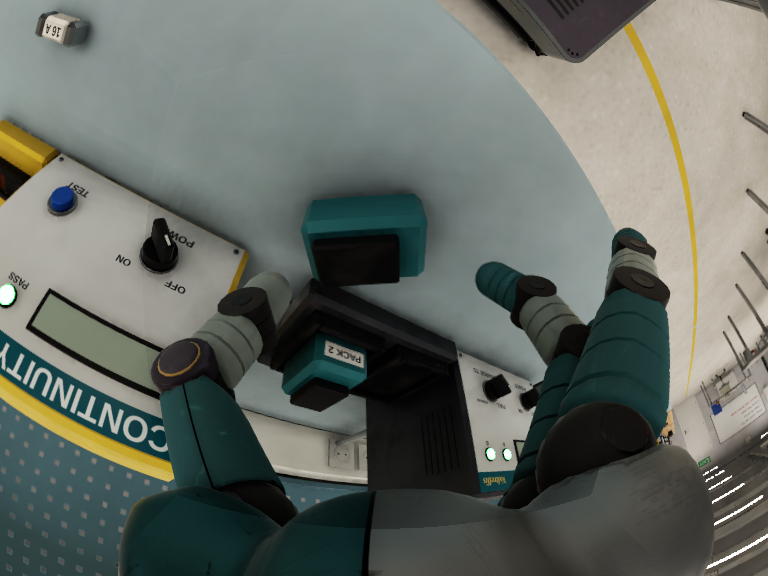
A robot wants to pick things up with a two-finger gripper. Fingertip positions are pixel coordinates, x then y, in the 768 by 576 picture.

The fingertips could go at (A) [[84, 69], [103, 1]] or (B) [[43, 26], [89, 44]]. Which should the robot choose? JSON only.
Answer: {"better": "B", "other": "slips"}

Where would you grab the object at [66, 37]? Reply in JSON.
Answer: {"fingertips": [[61, 49], [73, 3]]}

